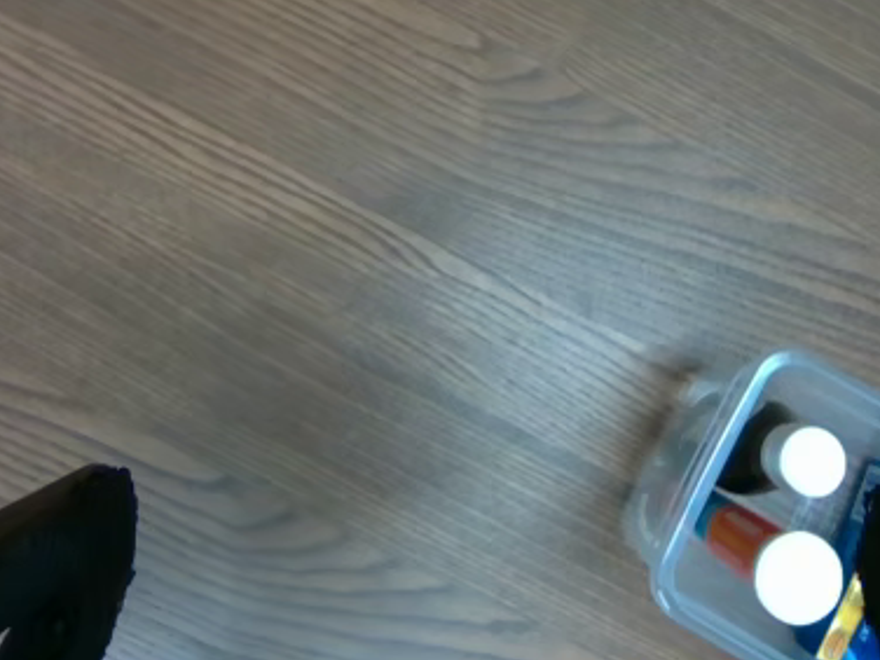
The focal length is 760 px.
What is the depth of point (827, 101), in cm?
47.2
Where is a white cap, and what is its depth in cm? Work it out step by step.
Location: (801, 572)
Endpoints: (766, 546), (829, 609)
Size in pixels = √((829 − 766)² + (609 − 546)²) = 89 px
Physical size ≈ 3.3 cm
Distance from the camera = focal length × physical size / size in pixels = 760 × 3.3 / 89 = 28.2 cm
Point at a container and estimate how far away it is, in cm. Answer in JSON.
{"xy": [869, 415], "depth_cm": 36.5}
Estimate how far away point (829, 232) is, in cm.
46.0
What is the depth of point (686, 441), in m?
0.430
